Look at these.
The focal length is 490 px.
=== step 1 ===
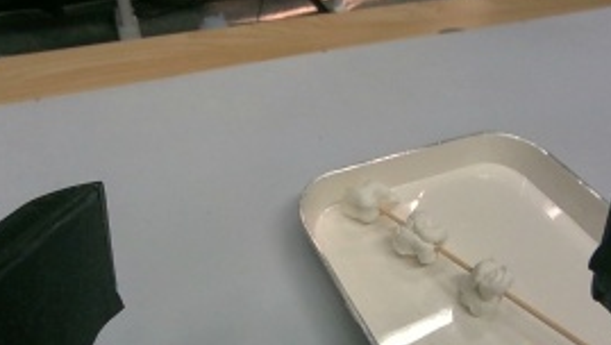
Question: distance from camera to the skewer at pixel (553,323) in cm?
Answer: Approx. 20.9 centimetres

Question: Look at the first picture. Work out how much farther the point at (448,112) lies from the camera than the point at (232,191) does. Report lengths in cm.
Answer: Approx. 6.6 centimetres

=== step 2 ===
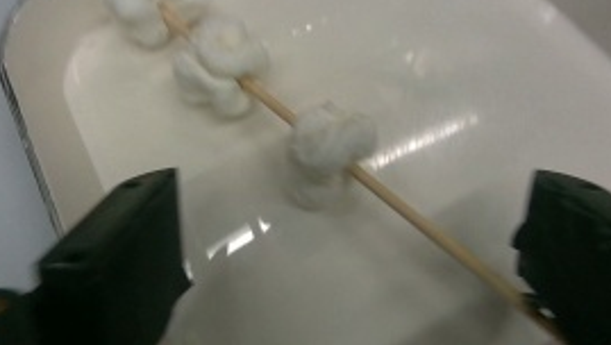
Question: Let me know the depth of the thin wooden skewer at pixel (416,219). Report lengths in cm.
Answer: Approx. 10.9 centimetres

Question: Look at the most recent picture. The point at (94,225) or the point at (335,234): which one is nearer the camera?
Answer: The point at (94,225)

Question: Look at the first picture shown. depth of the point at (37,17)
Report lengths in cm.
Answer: Approx. 165.8 centimetres

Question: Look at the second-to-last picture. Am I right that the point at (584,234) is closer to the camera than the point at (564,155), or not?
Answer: Yes

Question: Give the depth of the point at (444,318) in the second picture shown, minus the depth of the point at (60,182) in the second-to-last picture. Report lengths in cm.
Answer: -15.3 centimetres

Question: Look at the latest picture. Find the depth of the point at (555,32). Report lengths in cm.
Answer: Approx. 13.9 centimetres

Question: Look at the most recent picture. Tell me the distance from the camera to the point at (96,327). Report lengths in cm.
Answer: Approx. 6.1 centimetres

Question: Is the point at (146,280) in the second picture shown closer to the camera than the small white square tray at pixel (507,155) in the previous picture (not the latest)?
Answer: Yes

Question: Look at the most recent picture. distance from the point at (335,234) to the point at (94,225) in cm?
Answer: Approx. 6.0 centimetres

